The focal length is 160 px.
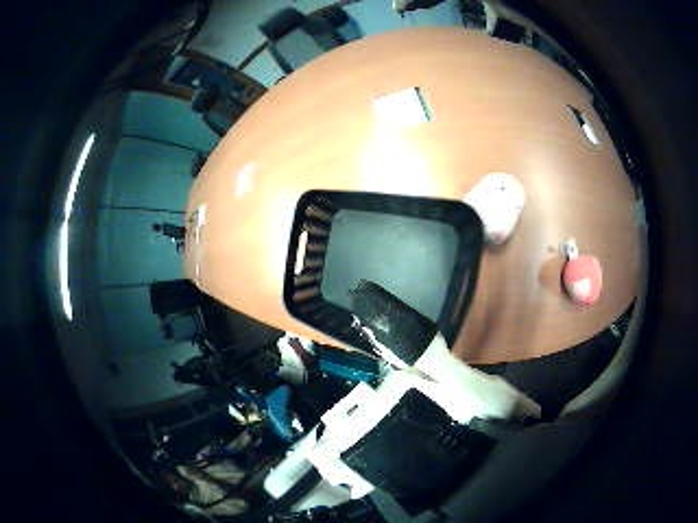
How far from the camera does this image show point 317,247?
44.2 cm

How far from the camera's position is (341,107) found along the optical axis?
453mm

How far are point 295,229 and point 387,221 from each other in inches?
8.75

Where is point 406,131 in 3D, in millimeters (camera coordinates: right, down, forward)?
(165, -339, 357)

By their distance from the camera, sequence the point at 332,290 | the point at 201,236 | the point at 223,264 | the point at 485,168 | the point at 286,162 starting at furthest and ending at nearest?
the point at 201,236 > the point at 223,264 > the point at 286,162 > the point at 332,290 > the point at 485,168

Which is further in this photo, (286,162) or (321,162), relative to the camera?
(286,162)

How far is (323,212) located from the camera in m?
0.442

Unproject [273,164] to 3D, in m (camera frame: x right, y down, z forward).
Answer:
(-0.313, -0.402, 0.615)

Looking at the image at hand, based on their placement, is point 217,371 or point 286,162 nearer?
point 286,162

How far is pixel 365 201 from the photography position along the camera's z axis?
1.073 ft

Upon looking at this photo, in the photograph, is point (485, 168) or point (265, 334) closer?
point (485, 168)

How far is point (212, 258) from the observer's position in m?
0.971

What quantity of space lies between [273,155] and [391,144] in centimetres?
52.5

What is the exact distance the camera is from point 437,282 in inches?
13.29

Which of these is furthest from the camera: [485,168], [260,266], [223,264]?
[223,264]

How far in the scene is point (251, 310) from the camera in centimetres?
70.6

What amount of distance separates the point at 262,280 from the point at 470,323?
2.387 feet

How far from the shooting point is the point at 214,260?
3.113 feet

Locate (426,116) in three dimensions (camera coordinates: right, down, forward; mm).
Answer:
(220, -384, 326)

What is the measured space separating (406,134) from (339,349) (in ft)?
2.282

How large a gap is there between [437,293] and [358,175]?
367 mm

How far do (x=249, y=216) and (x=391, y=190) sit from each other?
65.4 centimetres

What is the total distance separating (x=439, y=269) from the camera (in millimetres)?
335
